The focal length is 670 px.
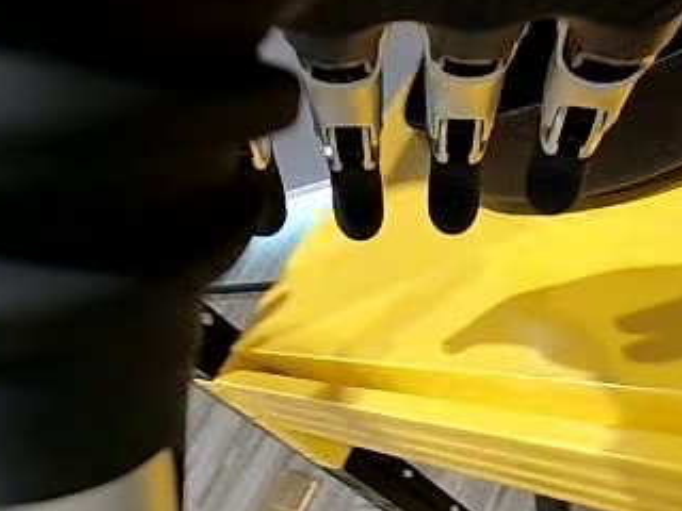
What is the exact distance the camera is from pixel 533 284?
228 millimetres

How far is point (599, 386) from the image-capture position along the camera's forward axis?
0.565 ft

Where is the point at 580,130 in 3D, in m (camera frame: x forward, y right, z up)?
(0.143, 0.051, 0.026)

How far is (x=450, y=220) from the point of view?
0.187m

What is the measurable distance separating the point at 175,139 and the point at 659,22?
0.232 feet

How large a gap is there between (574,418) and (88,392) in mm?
147

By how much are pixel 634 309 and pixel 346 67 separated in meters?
0.108

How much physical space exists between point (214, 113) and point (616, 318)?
0.164 meters

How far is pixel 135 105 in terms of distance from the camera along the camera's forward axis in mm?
53

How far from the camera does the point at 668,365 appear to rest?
0.165m

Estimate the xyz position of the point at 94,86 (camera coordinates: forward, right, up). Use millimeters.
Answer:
(51, -17, 11)

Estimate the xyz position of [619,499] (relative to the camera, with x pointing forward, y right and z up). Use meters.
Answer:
(0.169, 0.075, -0.066)

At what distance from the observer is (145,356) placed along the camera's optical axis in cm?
6.1

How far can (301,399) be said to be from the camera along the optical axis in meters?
0.279

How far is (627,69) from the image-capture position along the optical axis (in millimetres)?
119

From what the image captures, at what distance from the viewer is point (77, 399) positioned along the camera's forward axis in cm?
6.0

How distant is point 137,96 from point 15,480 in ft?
0.116
